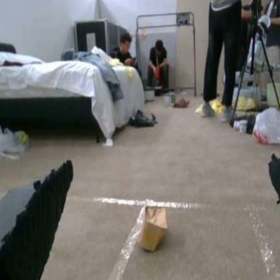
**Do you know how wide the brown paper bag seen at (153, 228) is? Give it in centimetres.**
9.3 centimetres

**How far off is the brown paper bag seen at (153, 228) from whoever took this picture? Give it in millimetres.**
910 millimetres

